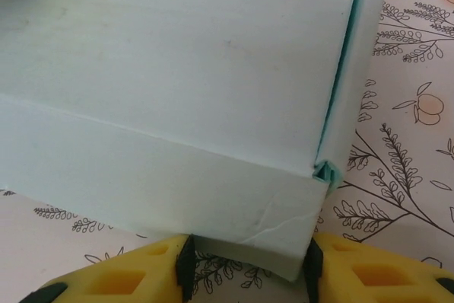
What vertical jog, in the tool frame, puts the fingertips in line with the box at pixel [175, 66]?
Up 0.054 m.
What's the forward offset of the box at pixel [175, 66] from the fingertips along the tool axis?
About 0.012 m.
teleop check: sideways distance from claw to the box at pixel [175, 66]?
Left 0.020 m.
